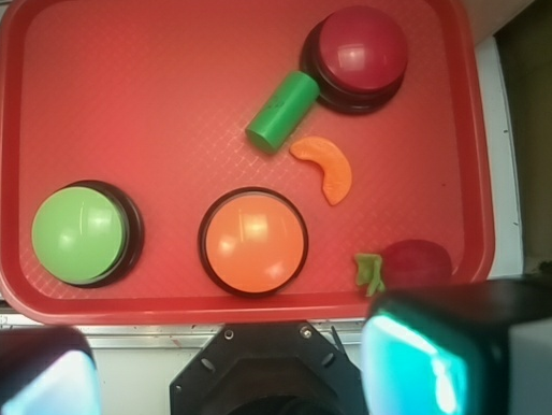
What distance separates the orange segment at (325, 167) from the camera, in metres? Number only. 0.294
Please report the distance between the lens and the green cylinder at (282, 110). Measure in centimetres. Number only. 27.8
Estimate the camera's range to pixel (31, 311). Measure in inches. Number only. 10.1
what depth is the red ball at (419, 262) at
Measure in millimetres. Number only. 282
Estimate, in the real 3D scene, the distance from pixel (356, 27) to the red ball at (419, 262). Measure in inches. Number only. 7.4
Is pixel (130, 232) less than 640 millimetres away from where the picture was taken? yes
